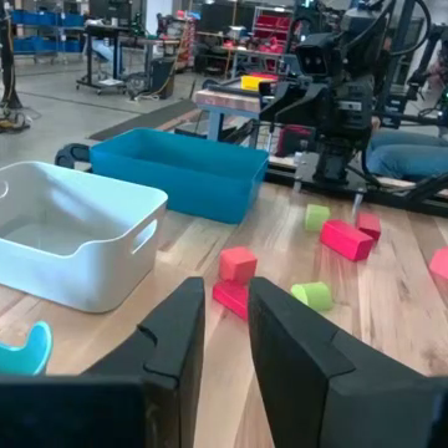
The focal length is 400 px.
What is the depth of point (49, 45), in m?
5.278
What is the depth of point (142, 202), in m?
0.450
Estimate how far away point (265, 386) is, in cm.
8.7
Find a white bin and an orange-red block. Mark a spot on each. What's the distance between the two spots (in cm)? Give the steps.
White bin: at (56, 225), depth ~ 49.7 cm
Orange-red block: at (344, 238), depth ~ 51.4 cm
Offset in the image plane ~ 36.1 cm
Depth offset = 51.4 - 49.7 = 1.7 cm
Total distance = sqrt(offset in the image plane**2 + depth offset**2) = sqrt(36.1**2 + 1.7**2) = 36.1 cm
